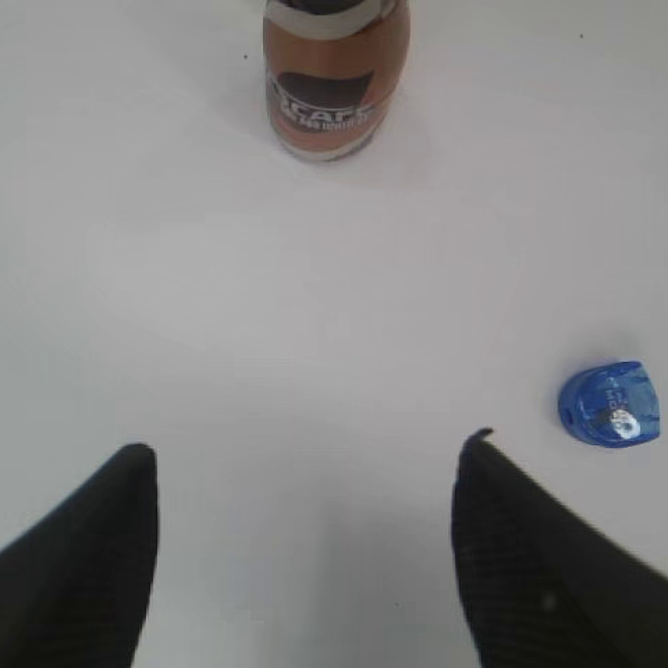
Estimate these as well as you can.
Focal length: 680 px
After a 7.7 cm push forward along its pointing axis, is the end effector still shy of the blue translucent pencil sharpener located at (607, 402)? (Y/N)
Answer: Y
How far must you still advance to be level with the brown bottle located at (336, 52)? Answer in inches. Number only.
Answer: 6.0
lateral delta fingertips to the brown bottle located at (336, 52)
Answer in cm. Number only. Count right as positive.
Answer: +1.1
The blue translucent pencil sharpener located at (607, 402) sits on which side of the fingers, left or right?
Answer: right
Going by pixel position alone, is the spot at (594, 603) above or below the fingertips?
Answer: below
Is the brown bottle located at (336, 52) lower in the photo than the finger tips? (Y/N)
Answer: N
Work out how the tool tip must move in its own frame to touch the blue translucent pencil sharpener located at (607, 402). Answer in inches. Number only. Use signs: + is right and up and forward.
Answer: [+5.3, -2.9, +6.7]
